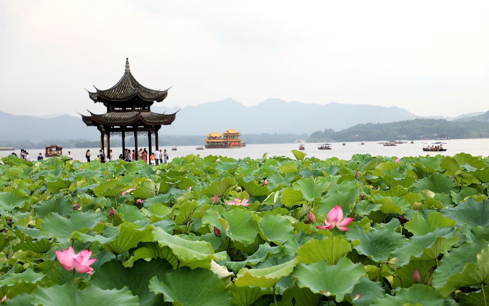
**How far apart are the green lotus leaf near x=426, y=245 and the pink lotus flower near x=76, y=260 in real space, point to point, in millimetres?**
1911

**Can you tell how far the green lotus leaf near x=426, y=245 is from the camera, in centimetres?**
254.0

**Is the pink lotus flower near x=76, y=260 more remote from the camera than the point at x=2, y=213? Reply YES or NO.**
NO

